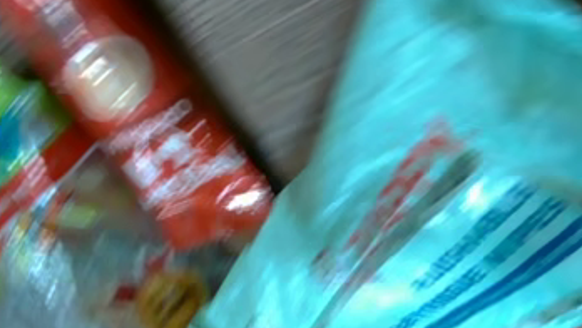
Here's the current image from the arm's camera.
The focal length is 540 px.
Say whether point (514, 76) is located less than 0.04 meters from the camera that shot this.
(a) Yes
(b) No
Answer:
b
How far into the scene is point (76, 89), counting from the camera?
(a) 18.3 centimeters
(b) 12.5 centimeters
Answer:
b
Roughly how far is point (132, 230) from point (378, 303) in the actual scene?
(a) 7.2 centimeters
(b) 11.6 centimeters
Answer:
a
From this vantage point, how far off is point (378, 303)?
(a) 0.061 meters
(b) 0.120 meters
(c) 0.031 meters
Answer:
b
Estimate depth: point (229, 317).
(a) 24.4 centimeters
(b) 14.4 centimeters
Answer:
b
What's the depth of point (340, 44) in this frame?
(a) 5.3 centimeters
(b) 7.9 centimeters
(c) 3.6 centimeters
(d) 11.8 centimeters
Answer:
d
